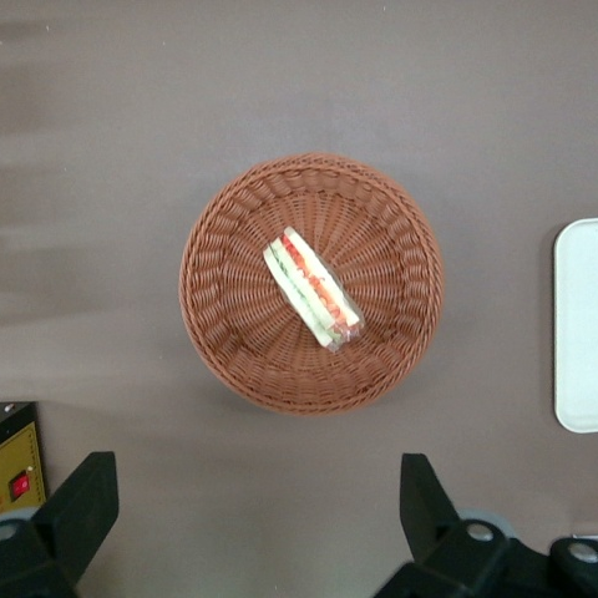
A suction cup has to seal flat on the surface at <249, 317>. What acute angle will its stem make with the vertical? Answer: approx. 0°
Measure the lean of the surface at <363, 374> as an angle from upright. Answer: approx. 35°
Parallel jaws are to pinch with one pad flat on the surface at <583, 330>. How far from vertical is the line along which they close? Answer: approx. 0°
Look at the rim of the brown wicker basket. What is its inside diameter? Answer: approx. 274 mm
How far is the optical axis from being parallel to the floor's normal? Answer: approx. 8°
